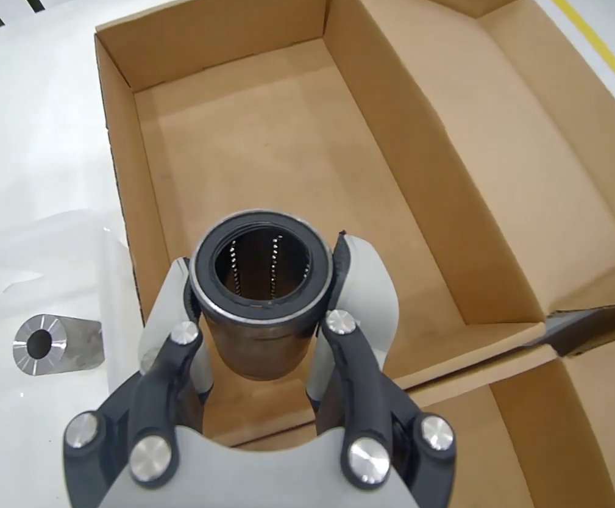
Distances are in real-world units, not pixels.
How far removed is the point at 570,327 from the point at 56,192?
15.34 inches

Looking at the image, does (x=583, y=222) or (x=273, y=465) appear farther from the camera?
(x=583, y=222)

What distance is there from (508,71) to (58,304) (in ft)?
1.536

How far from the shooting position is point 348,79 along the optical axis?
0.272 m

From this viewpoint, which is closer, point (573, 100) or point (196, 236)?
point (196, 236)

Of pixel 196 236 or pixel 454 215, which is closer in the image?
pixel 454 215

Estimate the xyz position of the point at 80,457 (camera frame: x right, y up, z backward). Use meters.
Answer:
(-0.050, -0.045, -0.056)

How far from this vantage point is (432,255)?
23.8 centimetres

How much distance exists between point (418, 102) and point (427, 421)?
0.200 m

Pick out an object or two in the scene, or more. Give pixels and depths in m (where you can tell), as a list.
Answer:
- dark cylindrical bearing [259,288]
- silver metal bushing [53,343]: 0.158 m

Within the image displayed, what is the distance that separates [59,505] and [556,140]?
51.2 cm

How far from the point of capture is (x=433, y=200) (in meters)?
0.219

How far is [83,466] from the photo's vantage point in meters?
0.055

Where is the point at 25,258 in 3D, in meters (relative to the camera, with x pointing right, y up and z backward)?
(-0.166, -0.002, -0.150)

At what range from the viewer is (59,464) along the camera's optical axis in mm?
181

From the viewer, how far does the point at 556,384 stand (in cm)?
16.2

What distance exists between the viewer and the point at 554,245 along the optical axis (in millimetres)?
187

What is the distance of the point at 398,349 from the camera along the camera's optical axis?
21.7 cm
